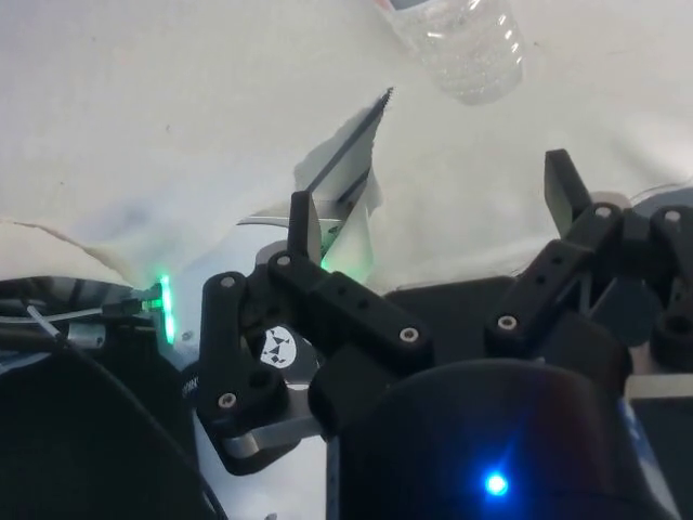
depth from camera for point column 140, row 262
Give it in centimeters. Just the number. 56.8
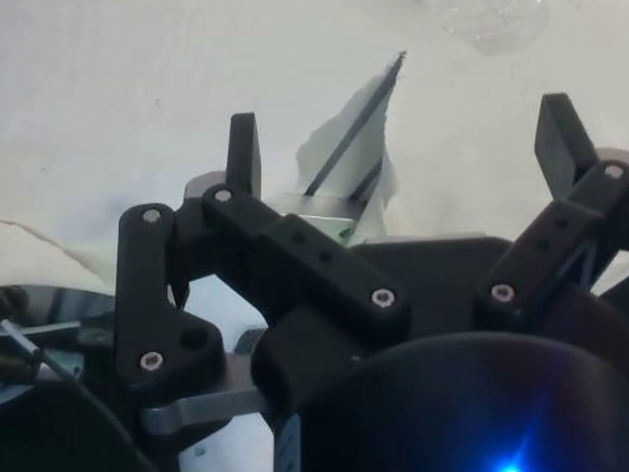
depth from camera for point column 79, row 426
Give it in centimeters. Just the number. 80.0
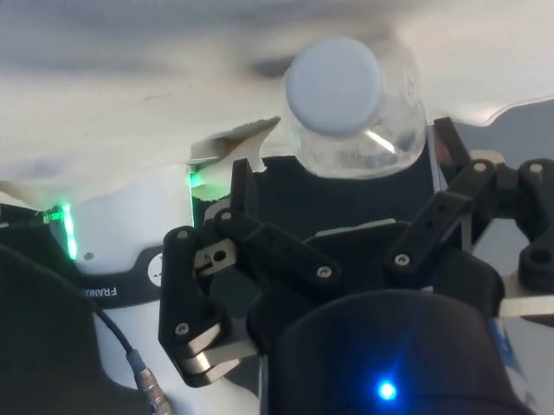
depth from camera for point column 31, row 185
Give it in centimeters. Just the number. 50.9
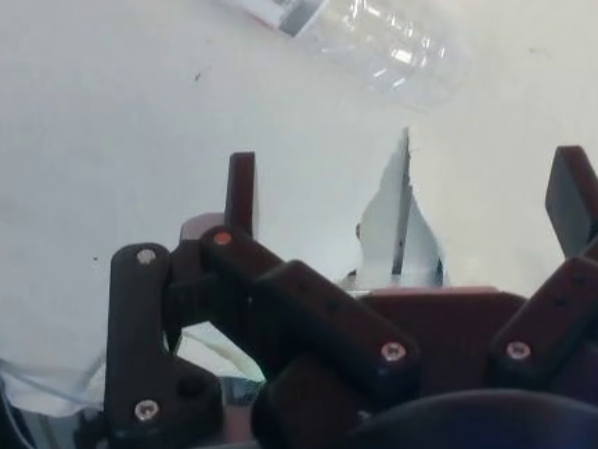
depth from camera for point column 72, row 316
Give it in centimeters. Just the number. 77.2
